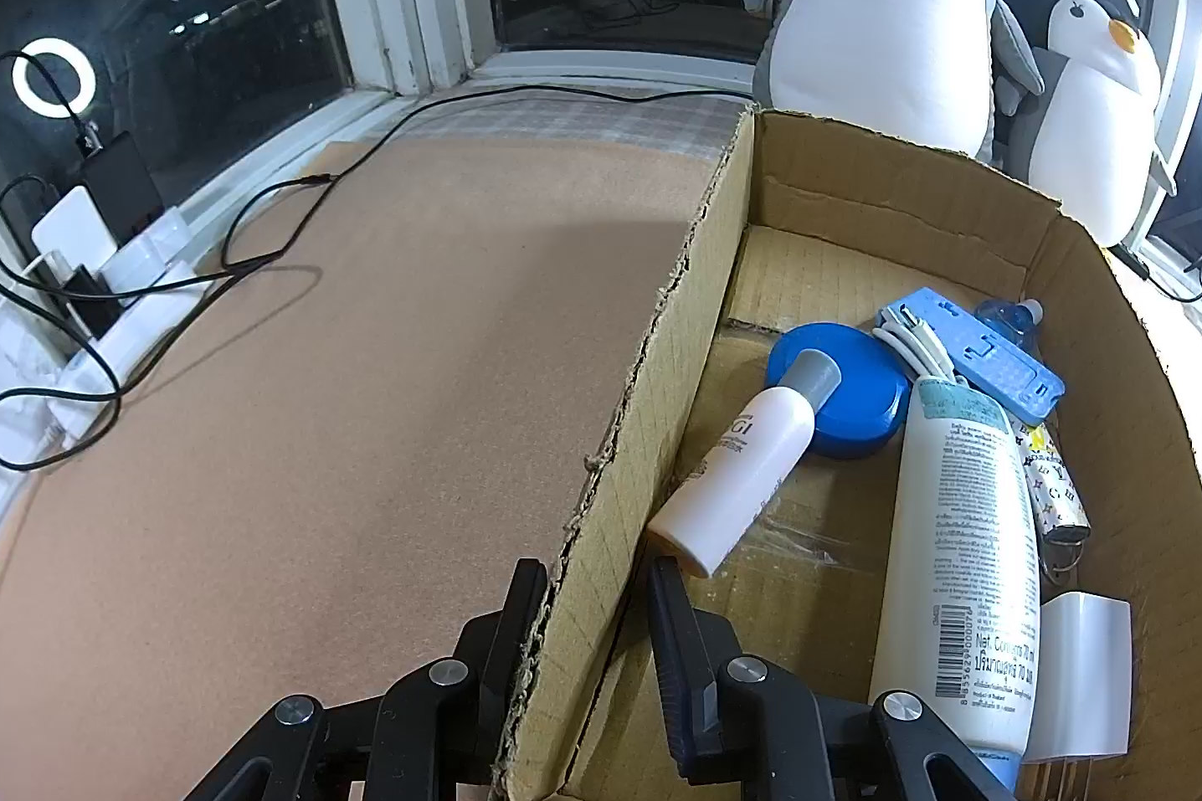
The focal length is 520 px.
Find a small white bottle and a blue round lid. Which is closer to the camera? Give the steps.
Small white bottle: at (742, 471), depth ~ 12.2 cm
Blue round lid: at (850, 404), depth ~ 14.5 cm
Comparison: 12.2 < 14.5
Closer to the camera: small white bottle
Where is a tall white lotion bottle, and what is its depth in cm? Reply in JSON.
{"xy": [963, 555], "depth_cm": 9.8}
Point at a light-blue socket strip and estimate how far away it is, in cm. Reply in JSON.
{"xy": [976, 354], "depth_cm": 15.0}
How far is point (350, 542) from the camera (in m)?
0.148
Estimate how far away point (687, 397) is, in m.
0.152
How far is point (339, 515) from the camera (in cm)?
15.4
